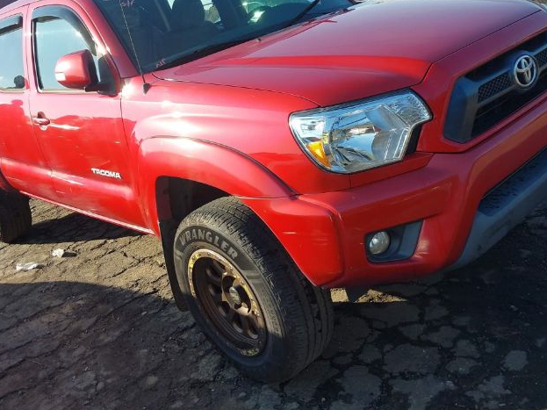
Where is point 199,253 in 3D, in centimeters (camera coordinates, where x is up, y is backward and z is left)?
(-21, -258, 32)

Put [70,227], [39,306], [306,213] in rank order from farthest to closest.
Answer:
[70,227] > [39,306] > [306,213]

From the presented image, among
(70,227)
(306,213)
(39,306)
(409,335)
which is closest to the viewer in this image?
(306,213)

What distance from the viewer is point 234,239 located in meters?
2.31

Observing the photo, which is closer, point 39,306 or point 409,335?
point 409,335

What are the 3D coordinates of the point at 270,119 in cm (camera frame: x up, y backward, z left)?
(31, -213, 1)

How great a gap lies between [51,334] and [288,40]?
2194 millimetres

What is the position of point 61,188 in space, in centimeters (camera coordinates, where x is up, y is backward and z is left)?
(11, -369, 133)

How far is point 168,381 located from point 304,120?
148 cm

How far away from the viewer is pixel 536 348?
2448mm

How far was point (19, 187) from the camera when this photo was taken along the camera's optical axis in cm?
429

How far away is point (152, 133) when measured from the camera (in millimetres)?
2609

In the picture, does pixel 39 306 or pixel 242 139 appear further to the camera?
pixel 39 306

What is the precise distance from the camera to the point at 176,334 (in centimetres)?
320

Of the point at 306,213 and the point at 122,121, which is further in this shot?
the point at 122,121

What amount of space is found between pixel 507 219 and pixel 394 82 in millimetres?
687

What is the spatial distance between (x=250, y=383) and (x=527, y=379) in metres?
1.16

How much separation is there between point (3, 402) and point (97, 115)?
150 cm

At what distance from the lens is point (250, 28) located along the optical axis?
3.15 m

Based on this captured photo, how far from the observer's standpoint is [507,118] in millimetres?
2342

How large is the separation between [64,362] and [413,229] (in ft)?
6.82

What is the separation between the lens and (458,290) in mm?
2977

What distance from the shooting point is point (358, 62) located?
2.23 meters
